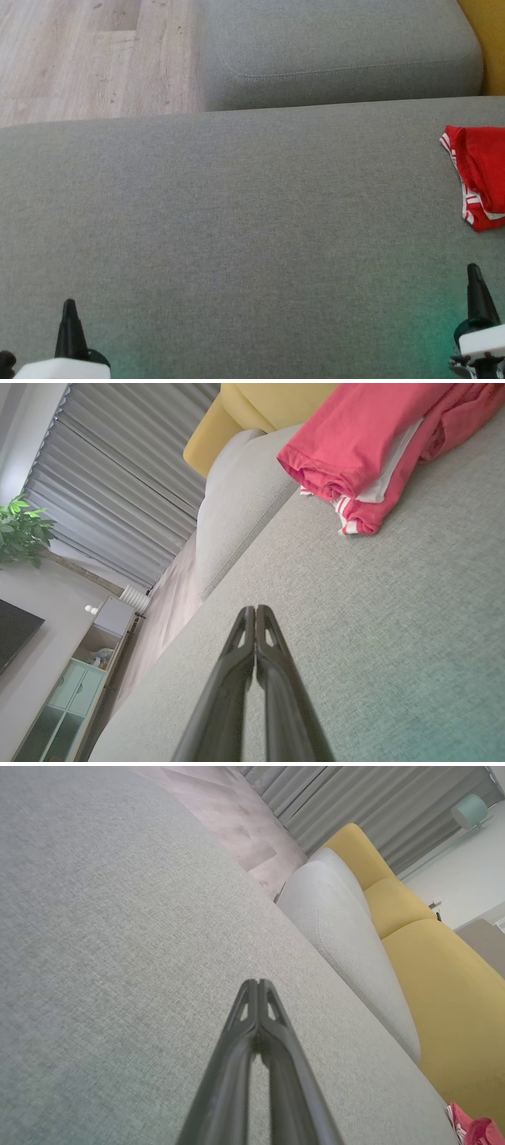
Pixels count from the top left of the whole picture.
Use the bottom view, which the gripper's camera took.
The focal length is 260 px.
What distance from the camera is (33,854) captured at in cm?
15.5

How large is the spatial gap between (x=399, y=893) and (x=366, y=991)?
1653 mm

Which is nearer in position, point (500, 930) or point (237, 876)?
point (237, 876)

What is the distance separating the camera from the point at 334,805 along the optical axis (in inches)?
123.72

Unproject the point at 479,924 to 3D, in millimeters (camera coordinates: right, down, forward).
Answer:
(1429, -196, 1563)

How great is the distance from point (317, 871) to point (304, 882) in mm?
176

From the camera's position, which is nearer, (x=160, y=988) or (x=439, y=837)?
(x=160, y=988)

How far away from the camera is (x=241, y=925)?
0.28 m

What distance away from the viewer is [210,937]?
8.86 inches

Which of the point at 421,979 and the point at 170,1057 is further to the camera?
the point at 421,979

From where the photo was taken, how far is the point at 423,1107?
14.35 inches

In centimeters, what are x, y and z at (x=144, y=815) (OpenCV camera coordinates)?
(-11.4, -14.8, 27.6)

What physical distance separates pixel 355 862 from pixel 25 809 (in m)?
2.80

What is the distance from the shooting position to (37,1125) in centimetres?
9.5

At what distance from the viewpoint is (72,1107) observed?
0.343 feet

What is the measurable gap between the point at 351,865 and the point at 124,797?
105.75 inches

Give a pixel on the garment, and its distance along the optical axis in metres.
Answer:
(476, 1129), 0.408 metres

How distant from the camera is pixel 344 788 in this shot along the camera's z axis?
9.984 ft
